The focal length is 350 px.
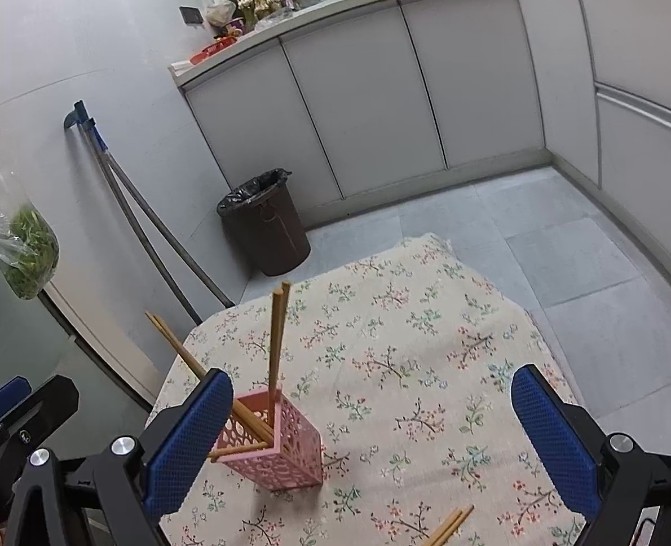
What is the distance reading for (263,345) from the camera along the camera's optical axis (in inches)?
20.65

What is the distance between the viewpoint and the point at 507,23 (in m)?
0.824

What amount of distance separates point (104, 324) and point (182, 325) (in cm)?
36.8

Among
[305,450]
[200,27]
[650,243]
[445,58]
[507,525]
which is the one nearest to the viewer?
[507,525]

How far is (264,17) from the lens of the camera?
132.5 centimetres

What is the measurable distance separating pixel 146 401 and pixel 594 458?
66.9 cm

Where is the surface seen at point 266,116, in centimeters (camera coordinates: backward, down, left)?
(-111.6, -54.5, 25.0)

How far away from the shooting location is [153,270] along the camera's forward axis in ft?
2.683

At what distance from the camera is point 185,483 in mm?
73

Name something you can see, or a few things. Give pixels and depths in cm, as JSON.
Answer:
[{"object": "floral tablecloth", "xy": [407, 343], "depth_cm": 41.6}]

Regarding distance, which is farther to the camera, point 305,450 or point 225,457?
point 305,450

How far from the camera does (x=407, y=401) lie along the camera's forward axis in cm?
36.7

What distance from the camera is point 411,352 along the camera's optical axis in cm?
40.4

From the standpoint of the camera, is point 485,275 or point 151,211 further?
point 485,275

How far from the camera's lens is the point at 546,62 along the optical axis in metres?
0.800

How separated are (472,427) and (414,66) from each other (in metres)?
1.071

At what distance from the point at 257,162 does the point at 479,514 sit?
124.1 centimetres

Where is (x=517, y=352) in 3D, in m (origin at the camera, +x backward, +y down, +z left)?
(-0.352, 0.091, -0.207)
